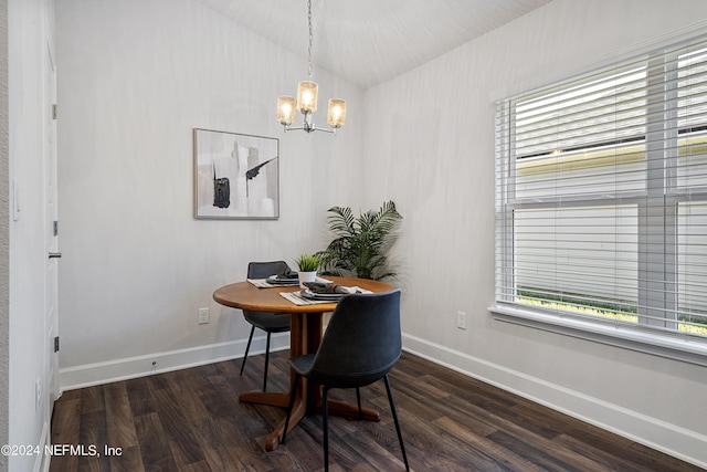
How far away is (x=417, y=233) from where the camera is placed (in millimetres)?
3568

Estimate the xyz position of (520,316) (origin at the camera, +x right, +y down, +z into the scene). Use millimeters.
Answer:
(1116, 538, 2680)

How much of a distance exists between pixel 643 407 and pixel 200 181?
326 centimetres

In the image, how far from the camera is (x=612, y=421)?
2.21m

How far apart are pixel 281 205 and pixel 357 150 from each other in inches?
41.3

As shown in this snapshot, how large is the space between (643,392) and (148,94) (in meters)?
3.73

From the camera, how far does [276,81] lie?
3.65 m

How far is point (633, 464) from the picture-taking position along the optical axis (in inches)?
74.7

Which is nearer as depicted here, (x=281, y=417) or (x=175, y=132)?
(x=281, y=417)

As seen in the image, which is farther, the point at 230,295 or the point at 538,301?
the point at 538,301

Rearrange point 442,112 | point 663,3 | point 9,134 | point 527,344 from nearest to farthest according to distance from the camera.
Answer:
point 9,134 → point 663,3 → point 527,344 → point 442,112

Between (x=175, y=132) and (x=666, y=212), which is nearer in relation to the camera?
(x=666, y=212)

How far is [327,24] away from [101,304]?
2.74m

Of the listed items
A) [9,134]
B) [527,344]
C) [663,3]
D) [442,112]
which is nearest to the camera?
[9,134]

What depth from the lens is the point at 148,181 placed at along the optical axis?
9.96 feet

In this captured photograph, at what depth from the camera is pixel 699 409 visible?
76.0 inches

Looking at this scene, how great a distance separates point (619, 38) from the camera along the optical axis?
2203 millimetres

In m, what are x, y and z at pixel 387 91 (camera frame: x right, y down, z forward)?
(0.33, -1.42, 3.93)

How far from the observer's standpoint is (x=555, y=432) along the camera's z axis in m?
2.19

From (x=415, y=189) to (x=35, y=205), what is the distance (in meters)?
2.70

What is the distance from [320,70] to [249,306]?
2.78 meters

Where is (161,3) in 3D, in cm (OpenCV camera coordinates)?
(-147, -178, 309)

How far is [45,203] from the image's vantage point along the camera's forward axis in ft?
6.41
